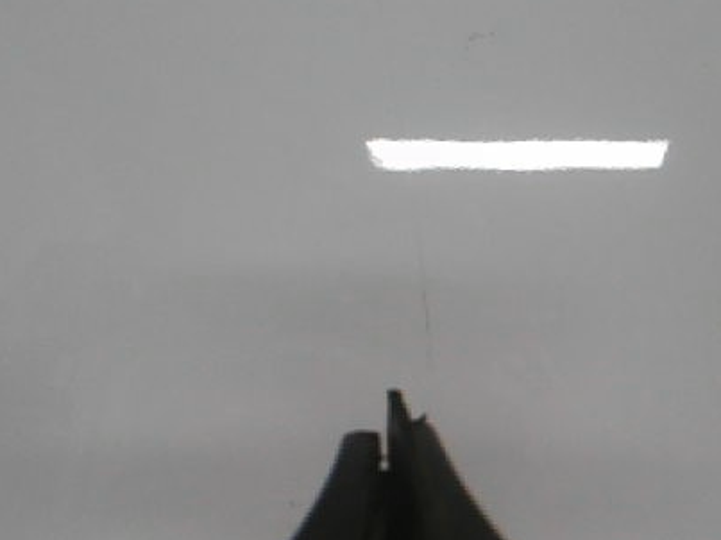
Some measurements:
Q: So how far away from us is point (555,185) in this picture?
[A] 65 centimeters
[B] 31 centimeters
A: B
Q: Quick check: how far is point (555,185) from point (181,435)?
[A] 11 centimeters
[B] 17 centimeters
A: B
Q: Distance of point (181,435) from camera < 60 centimeters?
[A] No
[B] Yes
A: B
